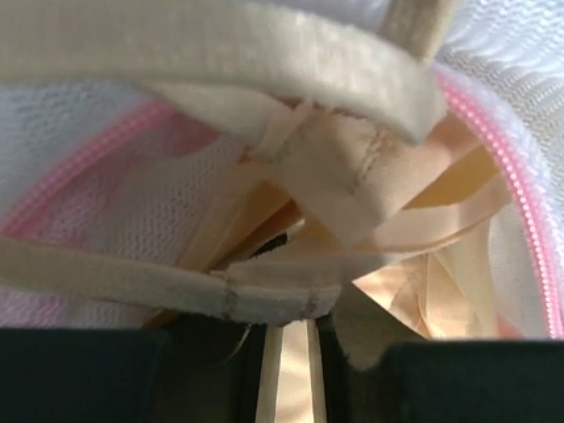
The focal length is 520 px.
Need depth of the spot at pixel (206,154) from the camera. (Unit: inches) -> 3.1
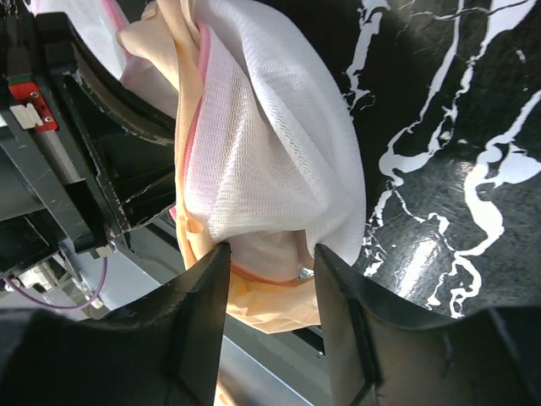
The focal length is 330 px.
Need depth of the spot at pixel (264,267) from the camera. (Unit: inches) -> 5.9
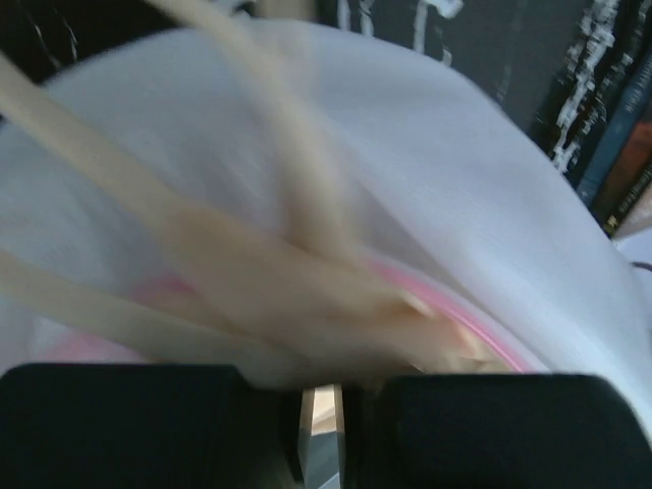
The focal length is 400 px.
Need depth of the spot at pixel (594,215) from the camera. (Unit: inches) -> 12.5
